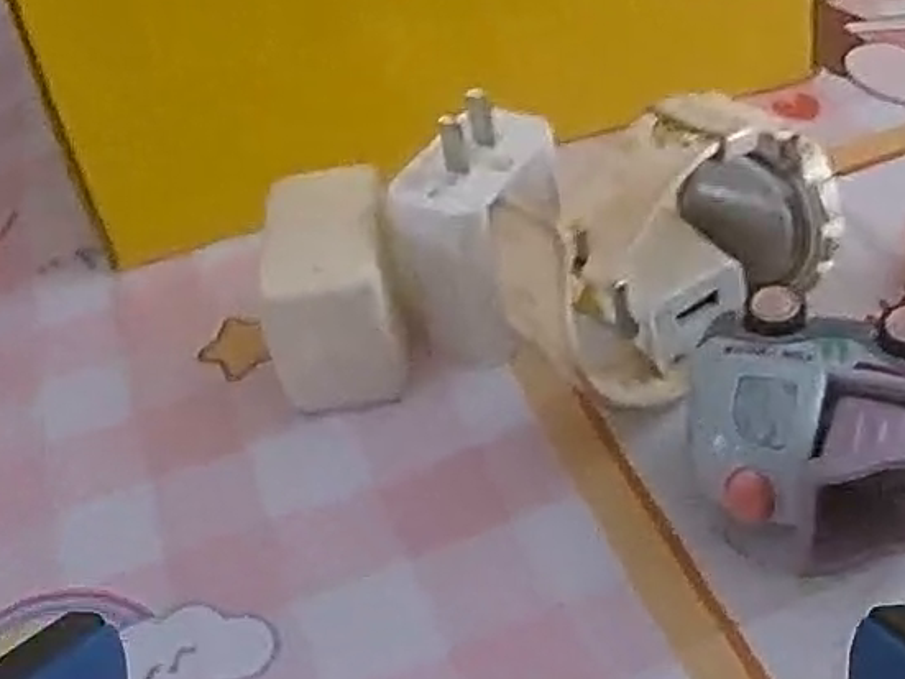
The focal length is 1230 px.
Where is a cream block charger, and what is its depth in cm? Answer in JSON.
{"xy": [334, 313], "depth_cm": 29.1}
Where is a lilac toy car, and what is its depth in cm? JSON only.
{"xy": [818, 444], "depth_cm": 24.2}
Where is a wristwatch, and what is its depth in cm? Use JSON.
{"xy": [720, 230], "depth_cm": 30.0}
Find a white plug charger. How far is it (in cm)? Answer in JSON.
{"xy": [473, 239], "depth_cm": 29.0}
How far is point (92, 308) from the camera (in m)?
0.359
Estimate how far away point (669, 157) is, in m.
0.261
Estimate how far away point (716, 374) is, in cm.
25.3
